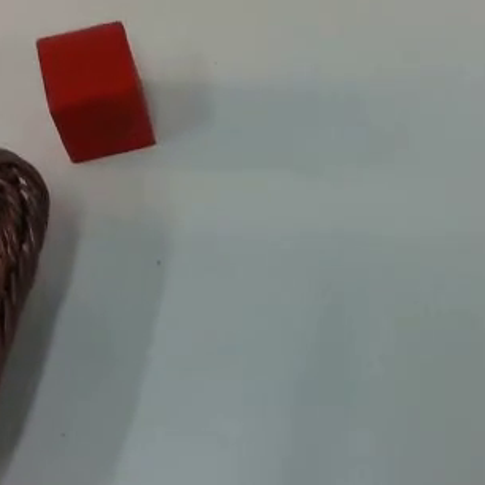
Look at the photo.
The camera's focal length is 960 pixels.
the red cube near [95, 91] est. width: 50 mm
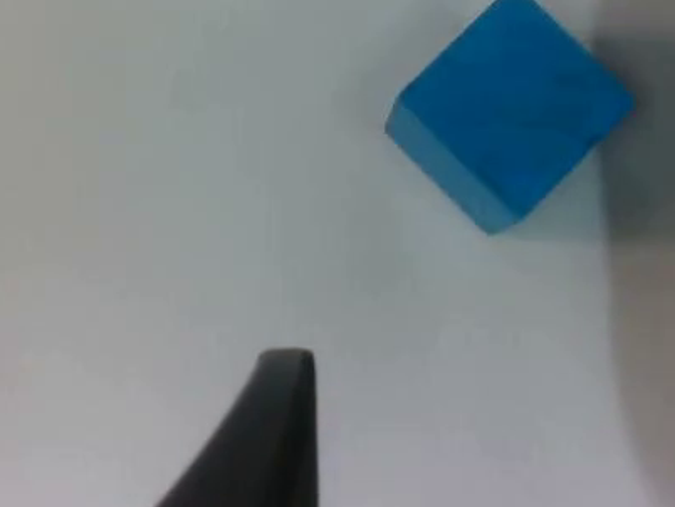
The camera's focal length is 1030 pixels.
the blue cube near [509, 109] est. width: 63 mm
